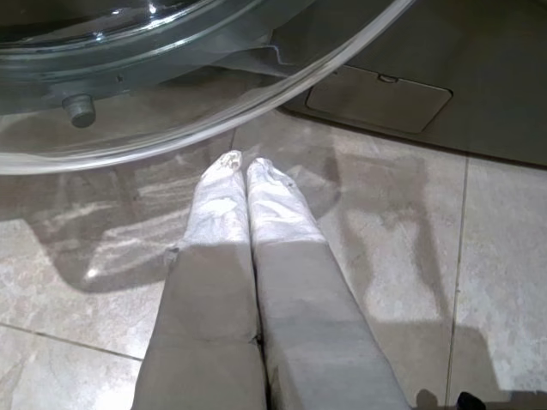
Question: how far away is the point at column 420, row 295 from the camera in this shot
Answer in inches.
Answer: Around 30.2 in

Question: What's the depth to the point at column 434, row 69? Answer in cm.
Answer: Around 67.9 cm

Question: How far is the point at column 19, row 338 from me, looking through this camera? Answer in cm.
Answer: Around 66.5 cm

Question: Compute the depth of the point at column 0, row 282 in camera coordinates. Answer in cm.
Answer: Around 68.5 cm

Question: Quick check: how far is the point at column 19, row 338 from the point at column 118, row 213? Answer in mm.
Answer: Around 205 mm

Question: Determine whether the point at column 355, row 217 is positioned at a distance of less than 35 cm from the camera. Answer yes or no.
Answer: No

